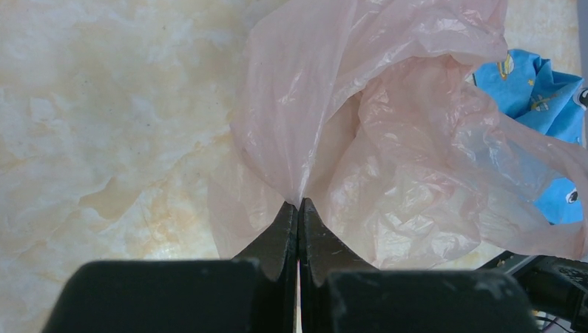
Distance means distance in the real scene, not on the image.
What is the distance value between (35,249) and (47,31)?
0.157 meters

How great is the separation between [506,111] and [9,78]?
0.552 metres

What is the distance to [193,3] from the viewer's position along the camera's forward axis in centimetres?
27.1

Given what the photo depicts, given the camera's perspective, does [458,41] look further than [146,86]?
No

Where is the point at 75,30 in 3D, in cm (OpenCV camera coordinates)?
(-16.1, -10.0, 23.5)

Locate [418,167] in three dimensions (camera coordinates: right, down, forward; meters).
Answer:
(0.090, 0.001, 0.229)

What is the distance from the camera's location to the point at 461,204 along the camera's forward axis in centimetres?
23.0

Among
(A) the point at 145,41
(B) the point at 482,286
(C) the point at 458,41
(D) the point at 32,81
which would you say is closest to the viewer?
(B) the point at 482,286

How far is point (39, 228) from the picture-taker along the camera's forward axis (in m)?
0.232

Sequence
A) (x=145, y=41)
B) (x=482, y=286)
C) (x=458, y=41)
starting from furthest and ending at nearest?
(x=145, y=41) > (x=458, y=41) > (x=482, y=286)

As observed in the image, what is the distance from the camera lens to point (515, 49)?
0.477 metres

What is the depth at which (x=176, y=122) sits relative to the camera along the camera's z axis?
27.0 centimetres

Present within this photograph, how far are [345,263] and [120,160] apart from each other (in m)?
0.232

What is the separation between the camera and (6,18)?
218mm

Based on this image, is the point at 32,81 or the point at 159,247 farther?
the point at 159,247

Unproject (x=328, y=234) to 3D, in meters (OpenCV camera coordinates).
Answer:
(0.011, 0.021, 0.099)

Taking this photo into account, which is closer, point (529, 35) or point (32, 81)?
point (32, 81)

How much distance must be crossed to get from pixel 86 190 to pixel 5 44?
0.111 m

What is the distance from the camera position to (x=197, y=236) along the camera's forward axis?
283mm

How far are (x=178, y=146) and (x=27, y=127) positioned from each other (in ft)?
0.335

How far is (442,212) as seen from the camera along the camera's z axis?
0.232m

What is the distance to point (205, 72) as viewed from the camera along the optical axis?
0.914 ft

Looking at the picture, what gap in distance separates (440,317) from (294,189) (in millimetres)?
110
